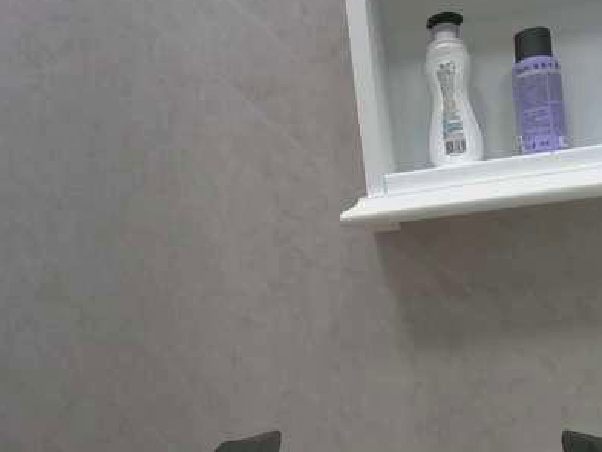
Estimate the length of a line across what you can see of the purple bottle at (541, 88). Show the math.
True span ≈ 4.2 cm
Endpoints: (514, 91), (561, 87)
Span in the image = √((561 − 514)² + (91 − 87)²) = 47 px
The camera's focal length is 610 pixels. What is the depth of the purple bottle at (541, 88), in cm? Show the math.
Depth = focal length × true span ÷ span in the image = 610 × 4.2 ÷ 47 = 54.5 cm
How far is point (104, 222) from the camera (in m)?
0.702
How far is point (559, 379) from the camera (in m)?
0.615
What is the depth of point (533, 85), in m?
0.546
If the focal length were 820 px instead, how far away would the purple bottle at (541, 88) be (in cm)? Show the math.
Depth = focal length × true span ÷ span in the image = 820 × 4.2 ÷ 47 = 73.3 cm
